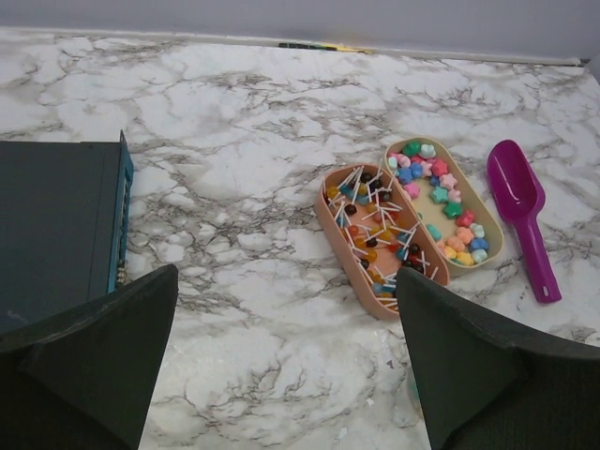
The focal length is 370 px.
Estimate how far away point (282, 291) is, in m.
0.413
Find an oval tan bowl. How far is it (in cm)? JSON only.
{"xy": [384, 308], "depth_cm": 38.3}
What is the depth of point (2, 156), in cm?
37.0
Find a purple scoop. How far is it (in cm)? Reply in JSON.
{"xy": [517, 191], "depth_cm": 50.2}
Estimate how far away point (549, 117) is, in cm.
65.1
